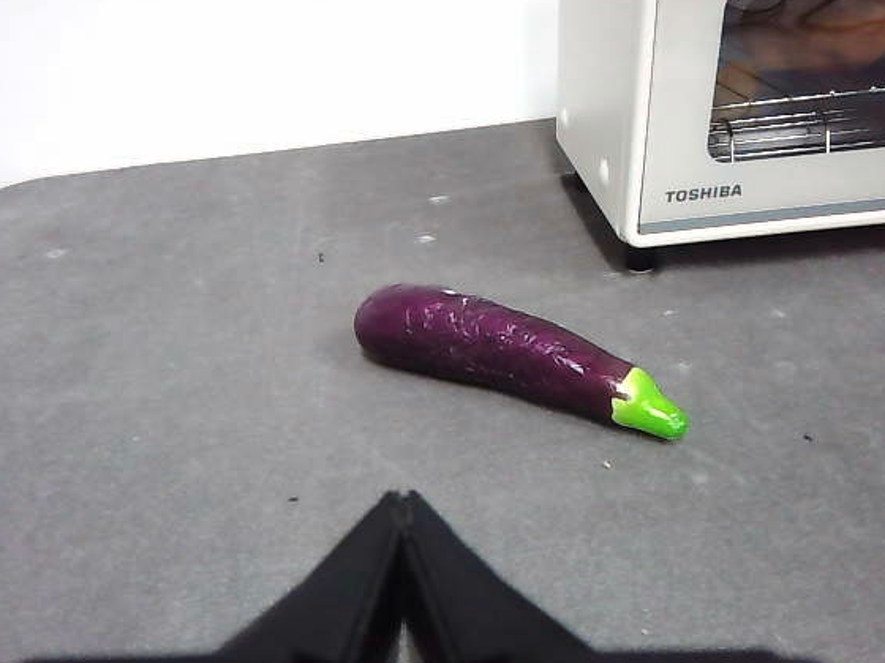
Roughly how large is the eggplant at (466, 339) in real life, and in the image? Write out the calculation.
True size ≈ 15.5 cm
Opposite edges: (358, 311), (659, 390)
Size in pixels = √((659 - 358)² + (390 - 311)²) = 311 px
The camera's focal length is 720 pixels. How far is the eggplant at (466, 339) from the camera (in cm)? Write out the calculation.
Distance from the camera = focal length × true size / size in pixels = 720 × 15.5 / 311 = 35.9 cm
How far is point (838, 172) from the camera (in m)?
0.387
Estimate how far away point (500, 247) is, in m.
0.492
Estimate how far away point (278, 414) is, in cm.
35.9
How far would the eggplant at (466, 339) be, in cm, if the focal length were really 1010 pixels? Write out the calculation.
Distance from the camera = focal length × true size / size in pixels = 1010 × 15.5 / 311 = 50.3 cm
